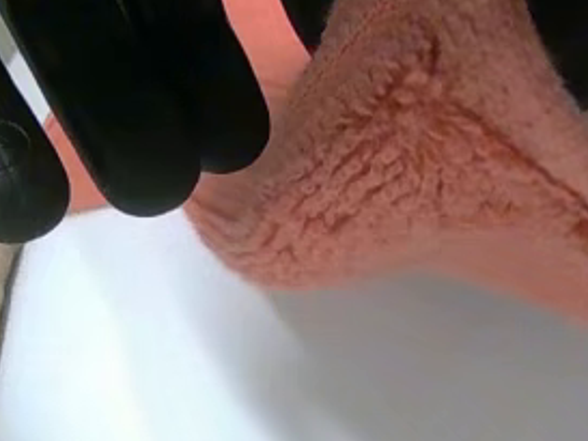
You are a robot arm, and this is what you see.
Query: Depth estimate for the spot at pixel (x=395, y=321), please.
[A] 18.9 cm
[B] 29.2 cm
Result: [A]
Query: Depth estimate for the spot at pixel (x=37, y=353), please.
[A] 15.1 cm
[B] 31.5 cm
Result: [B]
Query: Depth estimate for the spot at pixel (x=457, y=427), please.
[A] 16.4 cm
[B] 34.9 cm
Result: [A]
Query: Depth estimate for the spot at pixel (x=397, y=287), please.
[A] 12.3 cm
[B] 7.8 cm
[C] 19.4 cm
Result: [C]
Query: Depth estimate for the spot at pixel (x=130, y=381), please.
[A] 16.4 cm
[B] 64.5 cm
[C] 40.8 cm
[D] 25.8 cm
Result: [D]
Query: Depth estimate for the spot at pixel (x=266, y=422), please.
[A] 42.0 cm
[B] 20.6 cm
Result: [B]
